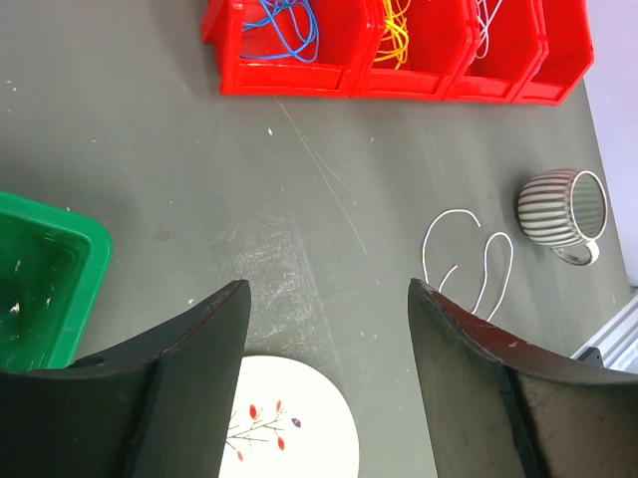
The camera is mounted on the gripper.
(1) Is the camera more than 0.4 metres away from the spot at pixel column 88, row 97?
Solution: No
(2) How far away from the viewer does the spot at pixel column 478, row 34 sit, in m? No need to be exact.
Solution: 0.37 metres
(3) Tell me how far into the scene the spot at pixel column 306, row 134 sits, measured from the camera. (Unit: m) No need to be exact.
Solution: 0.36 metres
(4) Which has more distance from the camera: the spot at pixel column 236, row 459 or the spot at pixel column 489, row 170?
Solution: The spot at pixel column 489, row 170
(5) What depth does the camera see the spot at pixel column 45, row 214 at, in m? No need to be exact.
Solution: 0.21 metres
(6) Measure the straight-line distance from the spot at pixel column 478, row 34 to the spot at pixel column 45, row 214. (Unit: m) No need to be exact.
Solution: 0.39 metres
